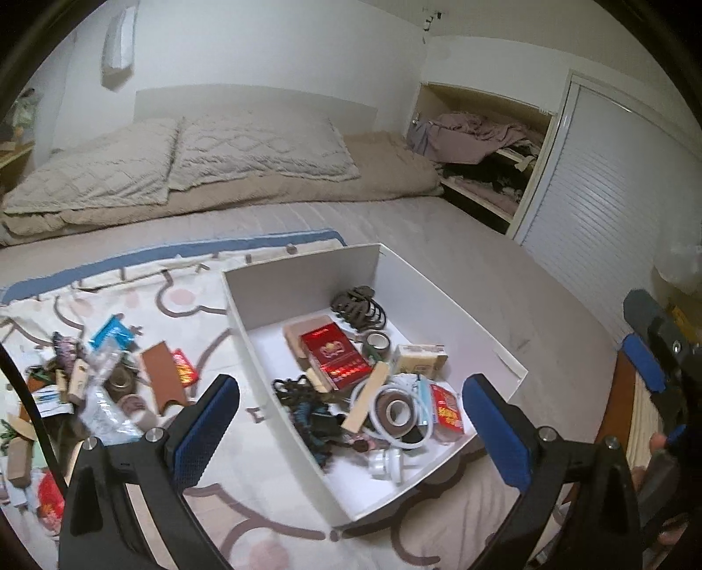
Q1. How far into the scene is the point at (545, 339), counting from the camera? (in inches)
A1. 21.3 in.

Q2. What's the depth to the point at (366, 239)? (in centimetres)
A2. 73.3 cm.

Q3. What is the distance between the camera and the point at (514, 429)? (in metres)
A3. 0.064 m.

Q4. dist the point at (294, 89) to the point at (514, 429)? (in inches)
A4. 52.1 in.

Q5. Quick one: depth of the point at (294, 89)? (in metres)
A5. 0.907 m.

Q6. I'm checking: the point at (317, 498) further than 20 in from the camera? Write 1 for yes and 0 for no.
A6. 0

